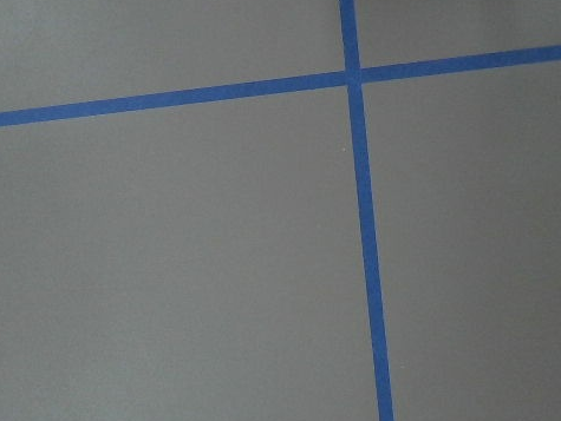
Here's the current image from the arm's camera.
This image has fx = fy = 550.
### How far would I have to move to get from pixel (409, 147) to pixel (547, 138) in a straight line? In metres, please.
0.09

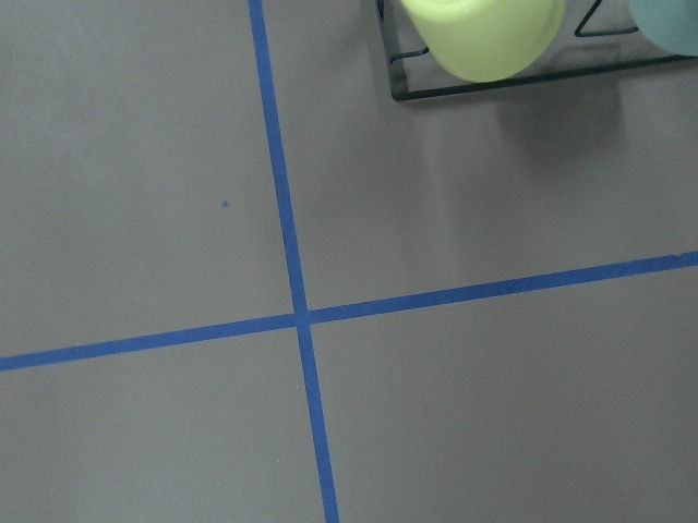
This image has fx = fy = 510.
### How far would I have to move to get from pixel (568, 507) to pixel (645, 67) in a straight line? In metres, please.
0.32

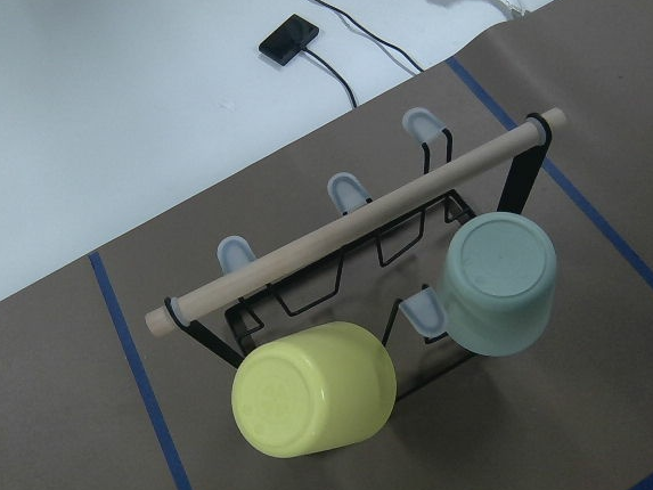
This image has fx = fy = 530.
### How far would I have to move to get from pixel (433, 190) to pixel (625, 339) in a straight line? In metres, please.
0.24

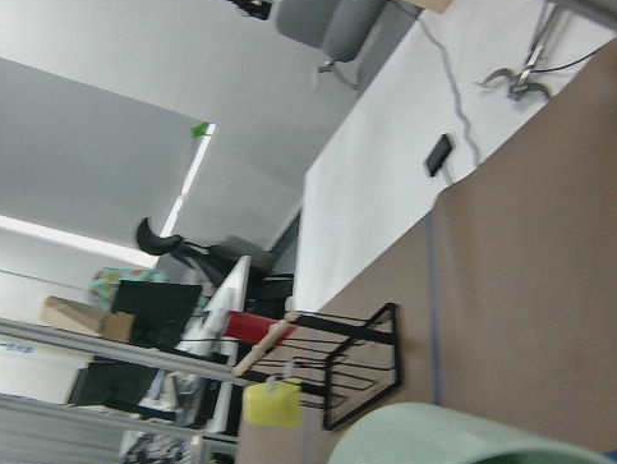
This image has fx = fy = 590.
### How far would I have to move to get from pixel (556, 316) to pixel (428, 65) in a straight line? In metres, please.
0.69

